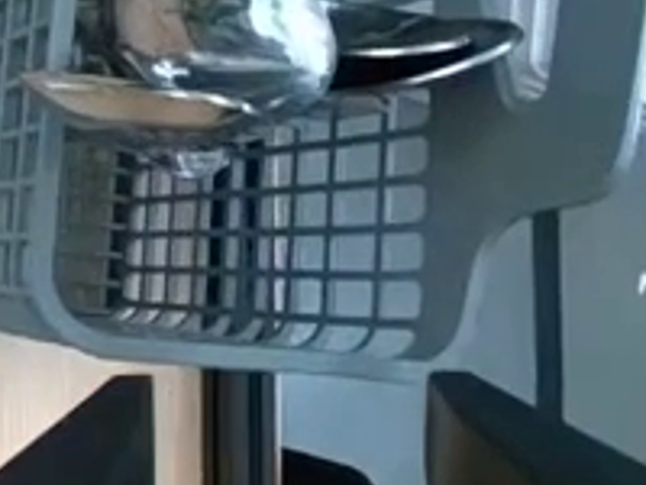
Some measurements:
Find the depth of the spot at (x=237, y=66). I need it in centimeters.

19.5 cm

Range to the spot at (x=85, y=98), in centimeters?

17.2 cm

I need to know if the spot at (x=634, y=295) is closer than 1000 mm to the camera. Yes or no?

no

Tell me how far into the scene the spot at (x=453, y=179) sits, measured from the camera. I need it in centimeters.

24.6 cm

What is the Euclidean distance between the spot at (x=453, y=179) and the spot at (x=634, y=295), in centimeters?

189.6 cm

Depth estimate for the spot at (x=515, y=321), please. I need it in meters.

1.836 m

